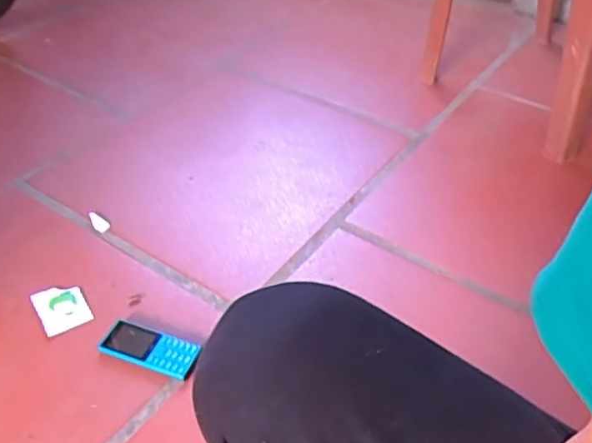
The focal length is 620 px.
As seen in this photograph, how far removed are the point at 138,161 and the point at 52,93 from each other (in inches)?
11.09

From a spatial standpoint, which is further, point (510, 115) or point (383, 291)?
point (510, 115)

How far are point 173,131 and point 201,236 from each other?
300mm

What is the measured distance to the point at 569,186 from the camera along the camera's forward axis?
3.379 ft

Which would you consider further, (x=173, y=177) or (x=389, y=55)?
(x=389, y=55)

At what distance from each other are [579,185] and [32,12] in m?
1.187

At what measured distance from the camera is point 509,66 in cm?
140.2

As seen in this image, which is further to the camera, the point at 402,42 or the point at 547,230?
the point at 402,42

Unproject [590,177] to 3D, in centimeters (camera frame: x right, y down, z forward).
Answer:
(50.4, -7.5, 105.4)

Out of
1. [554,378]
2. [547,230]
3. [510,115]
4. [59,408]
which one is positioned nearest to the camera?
[59,408]

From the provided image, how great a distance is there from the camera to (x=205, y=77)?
1.347 m

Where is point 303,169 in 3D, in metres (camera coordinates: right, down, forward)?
(0.014, -0.094, 1.113)

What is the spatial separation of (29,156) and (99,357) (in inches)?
22.41

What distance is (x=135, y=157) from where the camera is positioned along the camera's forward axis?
1.112 meters

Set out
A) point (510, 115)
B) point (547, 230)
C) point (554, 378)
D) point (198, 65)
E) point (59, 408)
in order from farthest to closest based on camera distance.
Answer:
1. point (198, 65)
2. point (510, 115)
3. point (547, 230)
4. point (554, 378)
5. point (59, 408)

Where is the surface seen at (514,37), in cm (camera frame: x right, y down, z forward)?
(53.4, -44.9, 149.3)

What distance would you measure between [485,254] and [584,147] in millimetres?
319

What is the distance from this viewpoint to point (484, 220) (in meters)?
1.002

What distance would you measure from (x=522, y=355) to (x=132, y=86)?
94.5cm

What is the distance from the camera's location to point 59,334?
82.2 cm

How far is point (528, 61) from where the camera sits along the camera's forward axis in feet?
4.667

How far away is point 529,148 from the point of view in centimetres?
113.2

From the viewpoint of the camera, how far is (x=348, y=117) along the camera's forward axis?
123.6 centimetres
